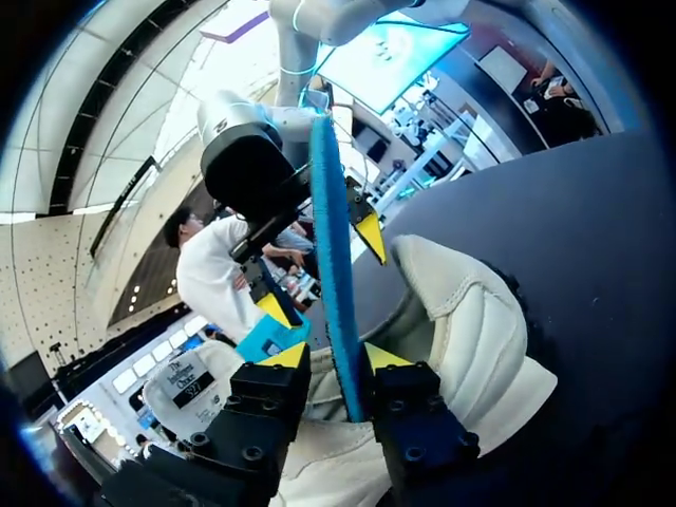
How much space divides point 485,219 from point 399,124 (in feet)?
8.72

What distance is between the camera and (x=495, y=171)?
33.6 centimetres

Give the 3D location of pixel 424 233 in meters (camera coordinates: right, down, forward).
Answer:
(0.197, -0.056, 0.471)

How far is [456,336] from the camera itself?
70mm

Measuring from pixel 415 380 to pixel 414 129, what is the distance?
2550 mm

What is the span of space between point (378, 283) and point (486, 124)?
1.93m

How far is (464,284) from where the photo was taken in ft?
0.24

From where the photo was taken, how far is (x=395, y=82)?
1004 millimetres

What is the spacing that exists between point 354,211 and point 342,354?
0.11m

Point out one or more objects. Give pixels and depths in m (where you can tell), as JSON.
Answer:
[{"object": "white shoe", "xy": [470, 323], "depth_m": 0.070}, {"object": "insole", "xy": [327, 254]}]

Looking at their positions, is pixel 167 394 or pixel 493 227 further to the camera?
pixel 493 227

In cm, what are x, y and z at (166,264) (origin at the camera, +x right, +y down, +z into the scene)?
(-541.3, 18.5, 564.0)

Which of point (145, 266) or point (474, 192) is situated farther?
point (145, 266)

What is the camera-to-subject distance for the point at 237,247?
0.21 meters

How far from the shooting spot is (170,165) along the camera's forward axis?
4014mm

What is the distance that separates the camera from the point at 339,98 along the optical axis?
167.45 inches

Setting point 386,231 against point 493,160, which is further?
point 493,160

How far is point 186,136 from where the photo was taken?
153.28 inches
